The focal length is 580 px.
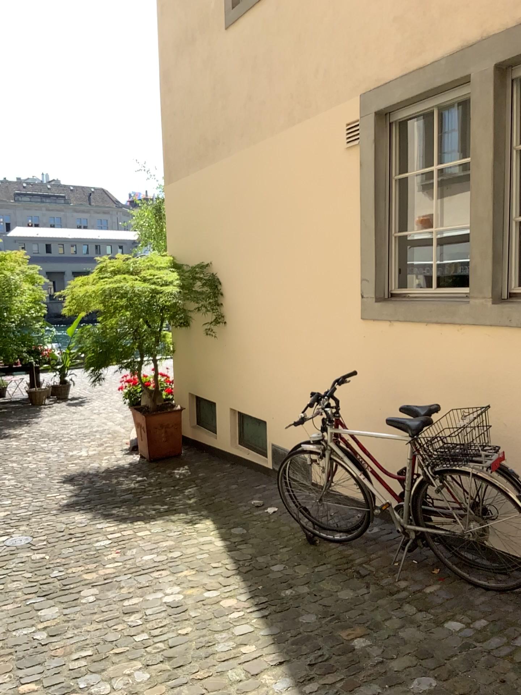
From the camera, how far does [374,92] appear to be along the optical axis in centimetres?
382

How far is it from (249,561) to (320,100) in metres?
3.32

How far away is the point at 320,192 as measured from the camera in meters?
4.47

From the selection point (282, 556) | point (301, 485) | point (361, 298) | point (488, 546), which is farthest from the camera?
point (301, 485)

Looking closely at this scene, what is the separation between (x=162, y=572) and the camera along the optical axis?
345 cm

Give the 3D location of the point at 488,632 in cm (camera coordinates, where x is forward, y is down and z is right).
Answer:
(261, 129, 102)

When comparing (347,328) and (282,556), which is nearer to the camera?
(282,556)

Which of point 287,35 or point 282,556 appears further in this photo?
point 287,35

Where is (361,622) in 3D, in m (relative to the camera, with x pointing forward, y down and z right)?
(2.77, 1.32, 0.48)

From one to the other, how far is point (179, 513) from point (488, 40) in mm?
3747

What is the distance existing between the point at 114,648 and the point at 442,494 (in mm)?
2006

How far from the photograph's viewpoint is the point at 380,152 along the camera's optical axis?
4.02 metres

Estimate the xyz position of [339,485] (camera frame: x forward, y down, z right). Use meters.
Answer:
(4.51, 1.09, 0.60)

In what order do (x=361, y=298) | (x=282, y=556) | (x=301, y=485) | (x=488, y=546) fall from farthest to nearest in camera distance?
(x=301, y=485) > (x=361, y=298) > (x=282, y=556) > (x=488, y=546)

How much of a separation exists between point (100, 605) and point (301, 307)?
8.74 feet

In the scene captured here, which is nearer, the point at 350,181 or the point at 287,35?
the point at 350,181

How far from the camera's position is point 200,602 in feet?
9.98

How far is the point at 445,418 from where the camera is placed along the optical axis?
3525mm

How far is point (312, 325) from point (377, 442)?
1.09 m

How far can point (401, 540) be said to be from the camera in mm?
3549

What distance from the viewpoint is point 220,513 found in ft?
14.7

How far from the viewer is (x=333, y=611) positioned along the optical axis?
2.89m

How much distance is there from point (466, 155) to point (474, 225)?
56cm
